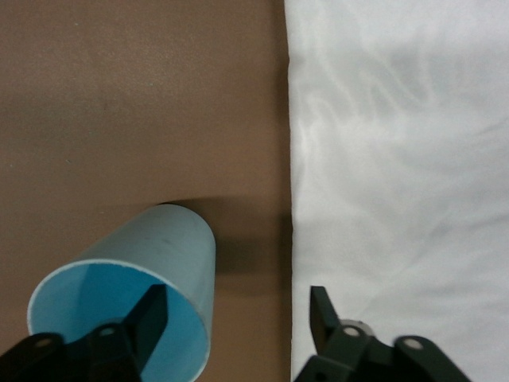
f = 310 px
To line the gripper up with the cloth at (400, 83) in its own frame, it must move 4.7 inches up.
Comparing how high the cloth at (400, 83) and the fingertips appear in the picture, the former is higher.
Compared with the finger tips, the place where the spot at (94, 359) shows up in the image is lower.
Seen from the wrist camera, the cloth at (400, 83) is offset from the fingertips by 3.3 inches right.
